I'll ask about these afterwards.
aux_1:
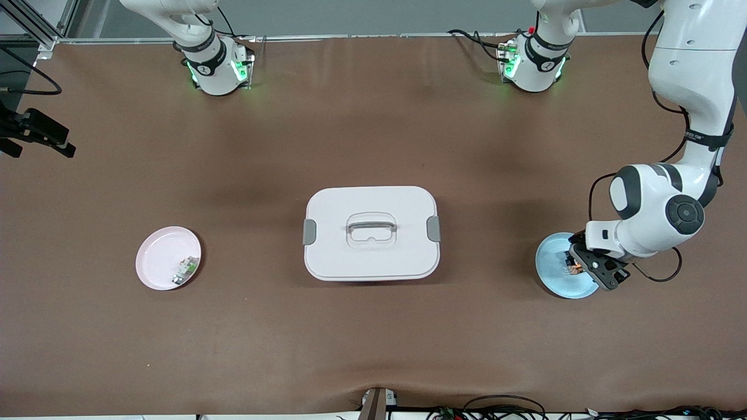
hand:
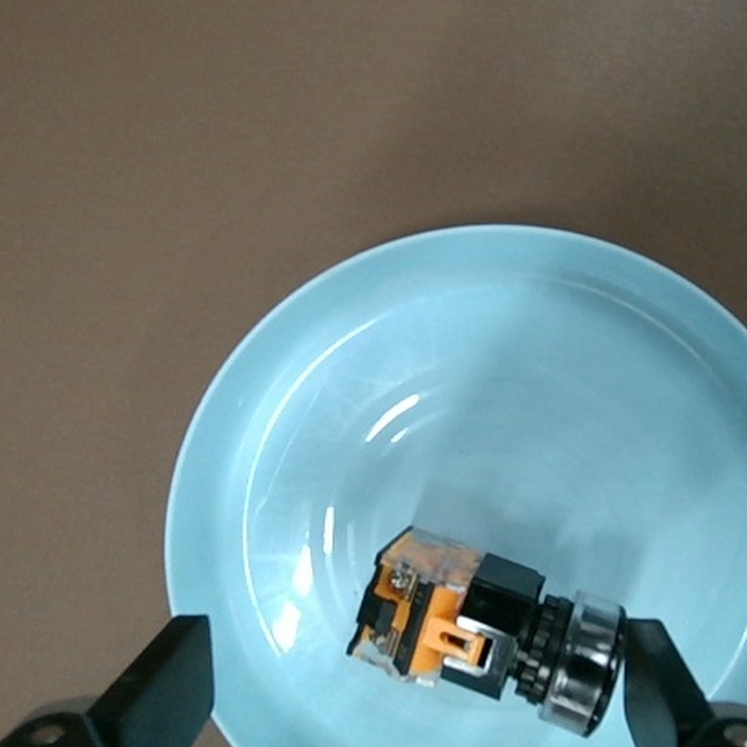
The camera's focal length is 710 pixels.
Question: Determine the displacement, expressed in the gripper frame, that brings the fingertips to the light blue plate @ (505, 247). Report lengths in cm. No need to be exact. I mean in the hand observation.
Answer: right by 2 cm, up by 10 cm and forward by 3 cm

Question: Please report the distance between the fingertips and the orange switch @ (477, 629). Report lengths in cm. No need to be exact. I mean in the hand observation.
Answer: 2 cm

